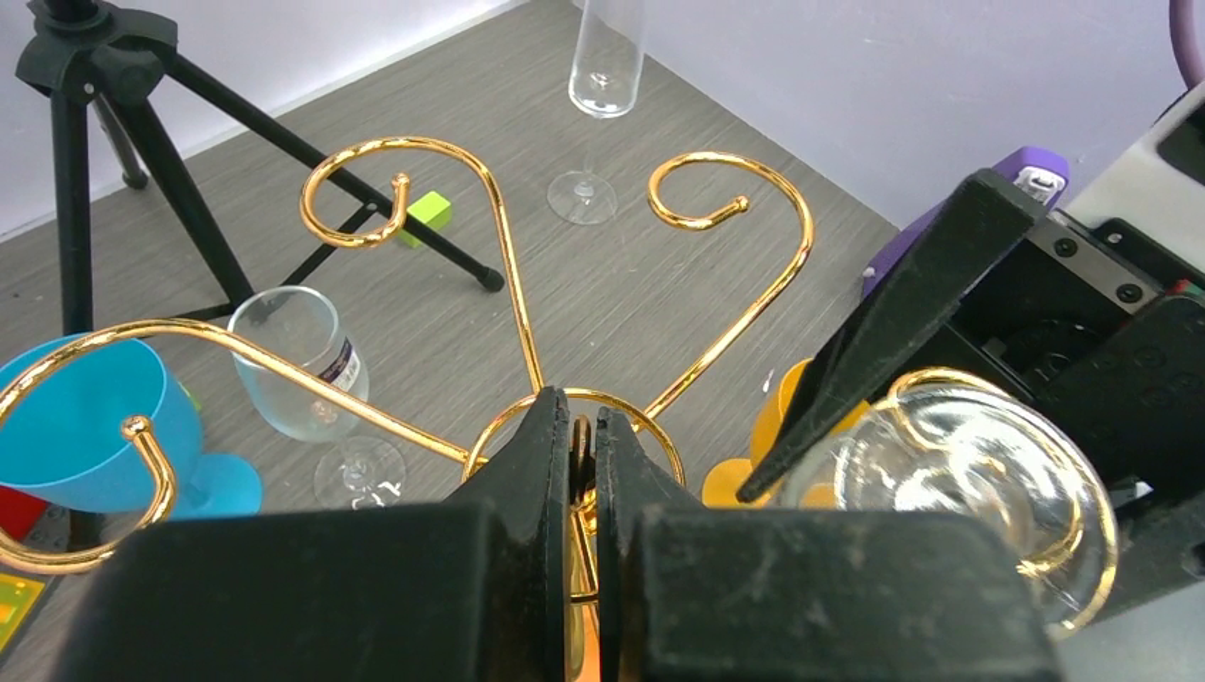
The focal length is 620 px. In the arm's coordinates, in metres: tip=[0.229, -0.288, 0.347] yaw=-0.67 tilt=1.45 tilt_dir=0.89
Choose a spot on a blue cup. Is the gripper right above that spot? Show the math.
Blue cup: at (77, 432)
Where the gripper would land: (525, 628)
Offset right in the picture ≈ -0.268 m
Offset up in the picture ≈ 0.081 m
Picture right, in the arm's axes = (cos(yaw), sin(yaw)) = (cos(-0.67), sin(-0.67)) = (0.784, -0.621)
Picture up, in the arm's axes = (-sin(yaw), cos(yaw)) = (0.621, 0.784)
Move = offset right × picture right + offset up × picture up = -0.268 × (0.784, -0.621) + 0.081 × (0.621, 0.784) = (-0.160, 0.230) m
New position = tip + move = (0.229, -0.288) + (-0.160, 0.230) = (0.069, -0.058) m
Length of the move = √((-0.160)² + 0.230²) = 0.280 m
Lined up (within 0.02 m)? 0.280 ≥ 0.02, so no
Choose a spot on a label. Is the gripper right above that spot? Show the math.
Label: at (348, 372)
Where the gripper would land: (525, 628)
Offset right in the picture ≈ -0.102 m
Offset up in the picture ≈ 0.087 m
Picture right, in the arm's axes = (cos(yaw), sin(yaw)) = (cos(-0.67), sin(-0.67)) = (0.784, -0.621)
Picture up, in the arm's axes = (-sin(yaw), cos(yaw)) = (0.621, 0.784)
Move = offset right × picture right + offset up × picture up = -0.102 × (0.784, -0.621) + 0.087 × (0.621, 0.784) = (-0.026, 0.132) m
New position = tip + move = (0.229, -0.288) + (-0.026, 0.132) = (0.203, -0.156) m
Length of the move = √((-0.026)² + 0.132²) = 0.135 m
Lined up (within 0.02 m)? 0.135 ≥ 0.02, so no
